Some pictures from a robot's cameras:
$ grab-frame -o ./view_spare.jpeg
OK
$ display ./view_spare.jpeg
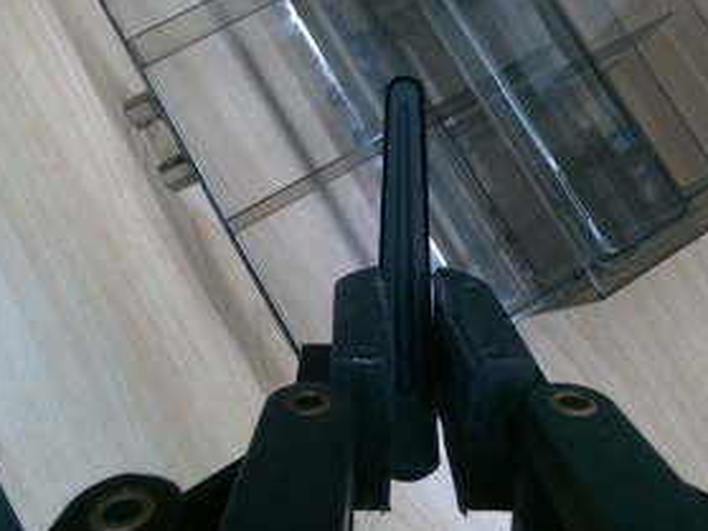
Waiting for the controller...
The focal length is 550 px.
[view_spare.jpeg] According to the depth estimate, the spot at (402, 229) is 3.8 inches from the camera.
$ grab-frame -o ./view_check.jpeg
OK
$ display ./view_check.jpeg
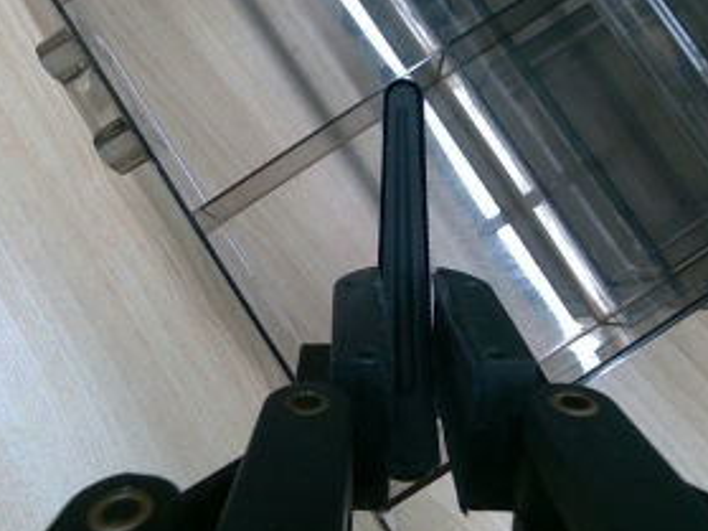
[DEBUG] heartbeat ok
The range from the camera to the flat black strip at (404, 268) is 3.8 inches.
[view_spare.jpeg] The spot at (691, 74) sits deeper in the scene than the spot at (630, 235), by 3.0 inches.
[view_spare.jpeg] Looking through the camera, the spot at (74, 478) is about 9.4 inches away.
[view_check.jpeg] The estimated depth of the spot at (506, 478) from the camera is 3.0 inches.
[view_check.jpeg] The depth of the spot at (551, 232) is 8.1 inches.
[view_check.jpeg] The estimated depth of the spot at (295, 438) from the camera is 2.5 inches.
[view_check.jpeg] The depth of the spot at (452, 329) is 3.3 inches.
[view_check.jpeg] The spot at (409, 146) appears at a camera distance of 3.8 inches.
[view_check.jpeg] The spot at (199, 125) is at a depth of 8.2 inches.
